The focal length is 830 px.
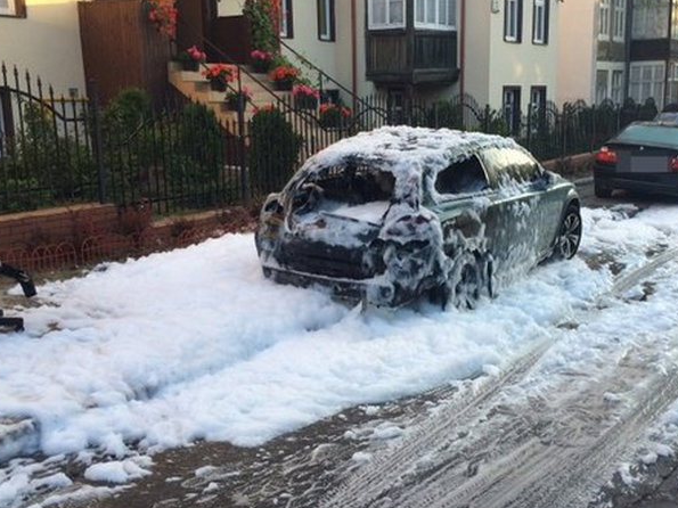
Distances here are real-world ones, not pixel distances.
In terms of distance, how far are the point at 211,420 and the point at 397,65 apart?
1771cm

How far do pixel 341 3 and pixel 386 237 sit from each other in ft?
54.7

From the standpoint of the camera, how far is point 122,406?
5.36 m

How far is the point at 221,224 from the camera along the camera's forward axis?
10.8 m

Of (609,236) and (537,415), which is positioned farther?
(609,236)

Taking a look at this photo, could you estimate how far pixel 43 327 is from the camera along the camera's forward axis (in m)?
6.90

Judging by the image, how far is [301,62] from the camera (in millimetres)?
20422

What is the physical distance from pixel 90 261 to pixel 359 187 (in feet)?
11.6

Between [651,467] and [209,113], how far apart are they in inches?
333

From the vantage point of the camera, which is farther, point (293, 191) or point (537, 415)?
point (293, 191)

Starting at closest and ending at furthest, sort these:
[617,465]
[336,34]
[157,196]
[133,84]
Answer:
[617,465] < [157,196] < [133,84] < [336,34]

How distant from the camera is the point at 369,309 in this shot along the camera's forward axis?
7021 mm

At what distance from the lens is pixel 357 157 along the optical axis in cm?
755

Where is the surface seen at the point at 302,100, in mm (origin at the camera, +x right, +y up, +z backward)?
(-701, 2967, -16078)

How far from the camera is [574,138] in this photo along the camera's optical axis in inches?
818

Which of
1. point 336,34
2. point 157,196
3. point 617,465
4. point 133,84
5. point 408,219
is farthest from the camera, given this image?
point 336,34

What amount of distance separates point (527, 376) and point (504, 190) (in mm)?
2798

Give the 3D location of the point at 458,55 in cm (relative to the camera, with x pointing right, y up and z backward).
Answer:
(338, 562, -2329)

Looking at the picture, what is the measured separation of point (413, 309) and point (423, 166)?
1256mm

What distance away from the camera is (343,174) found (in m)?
7.69

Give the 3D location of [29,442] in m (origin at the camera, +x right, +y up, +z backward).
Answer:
(-1.83, -1.11, -4.96)

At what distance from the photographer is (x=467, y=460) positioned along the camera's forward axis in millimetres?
4718
